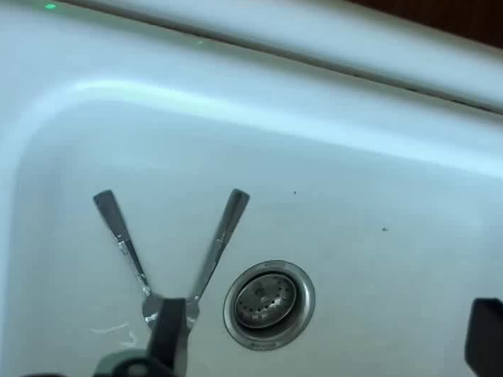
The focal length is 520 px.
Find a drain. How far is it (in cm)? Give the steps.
Location: (269, 305)
Edge pixels: (235, 339), (303, 271)
Size in pixels = √((303 - 235)² + (339 - 271)²) = 96 px
Physical size ≈ 11.4 cm
Distance = focal length · physical size / size in pixels = 520 · 11.4 / 96 = 61.8 cm
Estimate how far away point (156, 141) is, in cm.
51.4
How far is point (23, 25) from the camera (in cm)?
30.3
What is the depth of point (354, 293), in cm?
62.9
